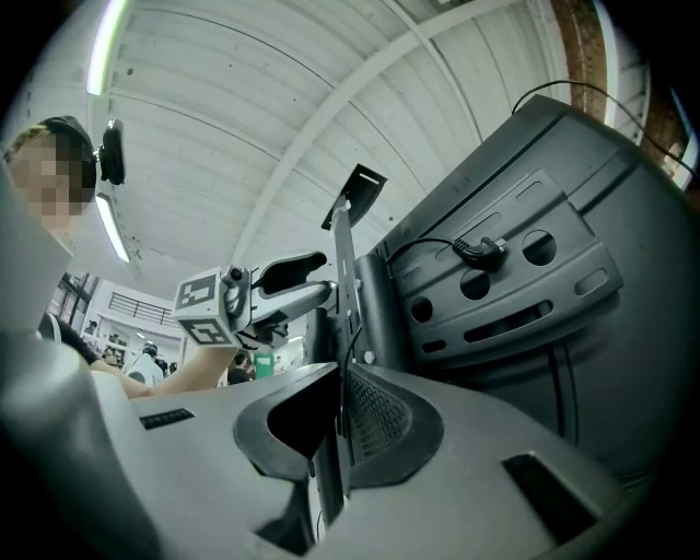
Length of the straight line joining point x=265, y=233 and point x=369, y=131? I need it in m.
1.542 meters.
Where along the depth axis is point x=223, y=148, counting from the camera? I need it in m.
0.950 meters.
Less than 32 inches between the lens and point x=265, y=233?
No.
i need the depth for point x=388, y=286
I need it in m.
0.203 meters.
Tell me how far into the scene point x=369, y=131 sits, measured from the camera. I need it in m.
1.056 meters.
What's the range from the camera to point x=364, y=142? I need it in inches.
44.7 inches.
